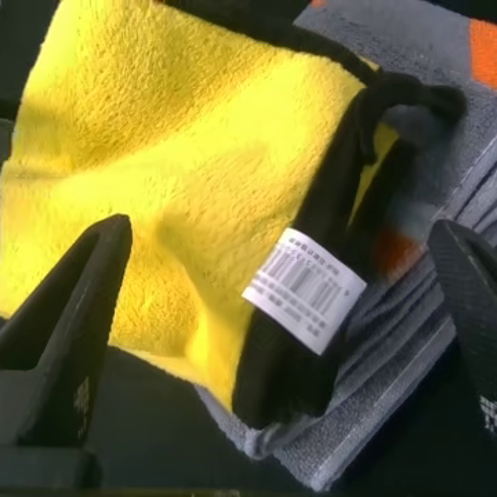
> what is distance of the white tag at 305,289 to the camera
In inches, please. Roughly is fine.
Approximately 5 in
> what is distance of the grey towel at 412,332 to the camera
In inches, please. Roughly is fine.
Approximately 7 in
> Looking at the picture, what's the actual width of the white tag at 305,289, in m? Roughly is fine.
Approximately 0.03 m
